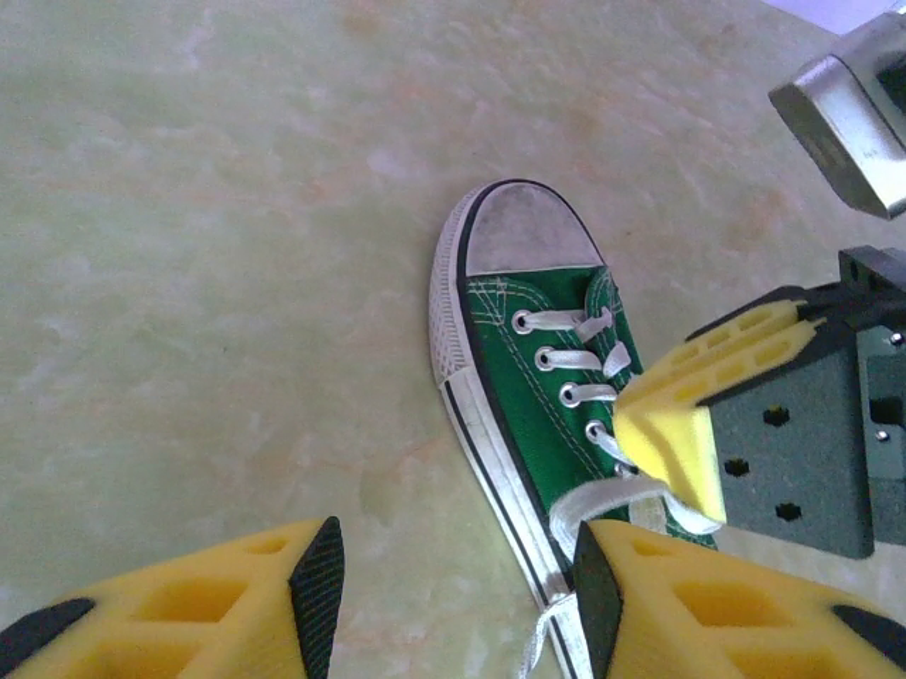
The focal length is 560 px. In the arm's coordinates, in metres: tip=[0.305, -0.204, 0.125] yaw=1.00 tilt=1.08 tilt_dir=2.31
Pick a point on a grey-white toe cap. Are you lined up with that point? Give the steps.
Grey-white toe cap: pixel (527, 227)
Going straight down, the gripper lands at: (312, 573)
Error right in the picture ≈ 0.061 m
Error up in the picture ≈ 0.137 m
Picture right, in the arm's axes = (cos(yaw), sin(yaw)) = (cos(1.00), sin(1.00)) = (0.540, 0.841)
Picture up, in the arm's axes = (-sin(yaw), cos(yaw)) = (-0.841, 0.540)
Move = error right × picture right + error up × picture up = 0.061 × (0.540, 0.841) + 0.137 × (-0.841, 0.540) = (-0.082, 0.125) m
Goal = tip + move = (0.305, -0.204) + (-0.082, 0.125) = (0.223, -0.079) m
Distance to move = √((-0.082)² + 0.125²) = 0.149 m
Lined up (within 0.02 m)? 0.149 ≥ 0.02, so no
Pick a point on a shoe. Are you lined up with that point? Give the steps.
Shoe: pixel (530, 369)
Going straight down, the gripper lands at: (312, 573)
Error right in the picture ≈ 0.068 m
Error up in the picture ≈ 0.077 m
Picture right, in the arm's axes = (cos(yaw), sin(yaw)) = (cos(1.00), sin(1.00)) = (0.540, 0.841)
Picture up, in the arm's axes = (-sin(yaw), cos(yaw)) = (-0.841, 0.540)
Move = error right × picture right + error up × picture up = 0.068 × (0.540, 0.841) + 0.077 × (-0.841, 0.540) = (-0.028, 0.099) m
Goal = tip + move = (0.305, -0.204) + (-0.028, 0.099) = (0.277, -0.105) m
Distance to move = √((-0.028)² + 0.099²) = 0.103 m
Lined up (within 0.02 m)? 0.103 ≥ 0.02, so no
